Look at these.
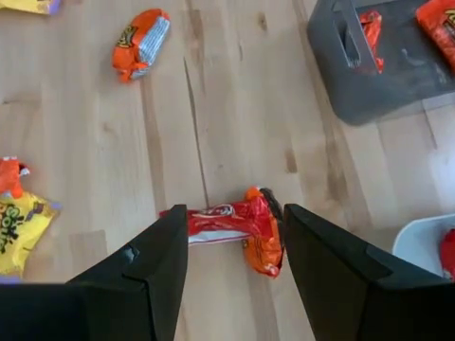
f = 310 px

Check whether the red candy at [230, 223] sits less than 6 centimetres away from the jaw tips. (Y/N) N
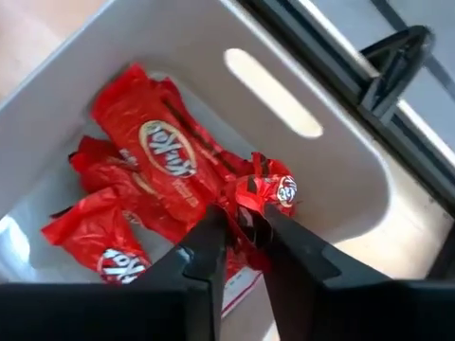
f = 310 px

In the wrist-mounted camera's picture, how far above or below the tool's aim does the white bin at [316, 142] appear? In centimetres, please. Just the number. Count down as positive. -1.5
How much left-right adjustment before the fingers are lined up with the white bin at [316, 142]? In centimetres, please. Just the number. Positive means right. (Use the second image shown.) 3.6
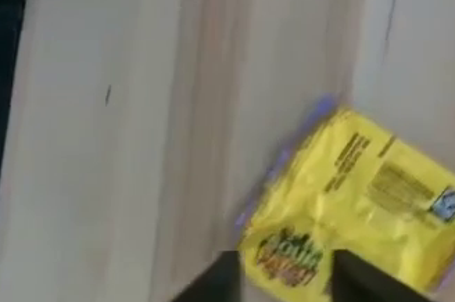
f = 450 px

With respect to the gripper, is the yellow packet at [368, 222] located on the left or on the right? right
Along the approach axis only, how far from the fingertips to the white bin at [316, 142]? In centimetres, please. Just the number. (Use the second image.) 4.9
